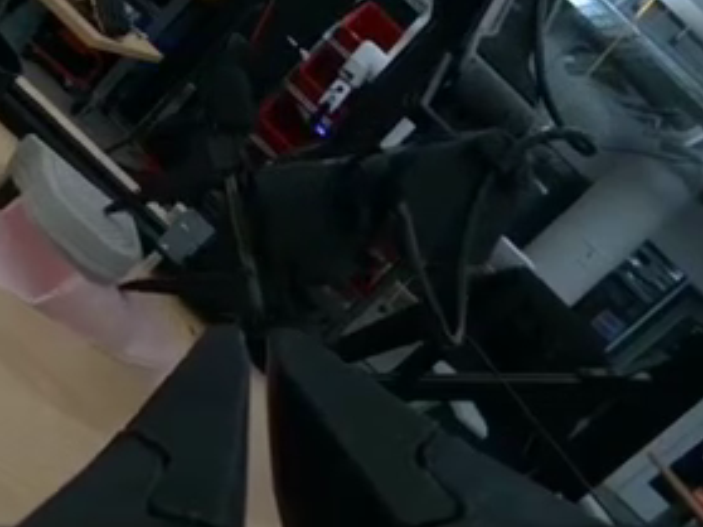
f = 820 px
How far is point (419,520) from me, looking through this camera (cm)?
6.2 cm.
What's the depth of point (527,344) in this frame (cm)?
271.4 cm.
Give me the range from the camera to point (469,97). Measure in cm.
53.3 cm.
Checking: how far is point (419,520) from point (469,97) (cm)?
49.2 cm.
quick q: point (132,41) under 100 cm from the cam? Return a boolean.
False
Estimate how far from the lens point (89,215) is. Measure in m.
0.491 m.
